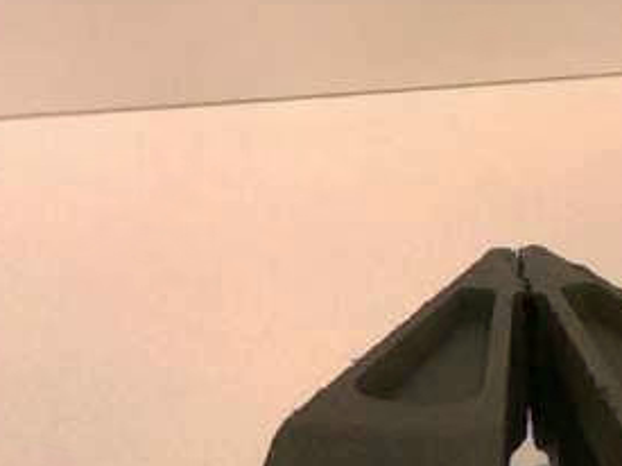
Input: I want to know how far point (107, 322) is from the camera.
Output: 607 millimeters
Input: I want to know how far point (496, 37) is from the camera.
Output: 710 millimeters
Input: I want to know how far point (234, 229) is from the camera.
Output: 651 millimeters
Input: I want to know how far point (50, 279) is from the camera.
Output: 632 millimeters
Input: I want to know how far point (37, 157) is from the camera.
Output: 702 millimeters
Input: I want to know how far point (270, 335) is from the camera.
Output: 594 millimeters
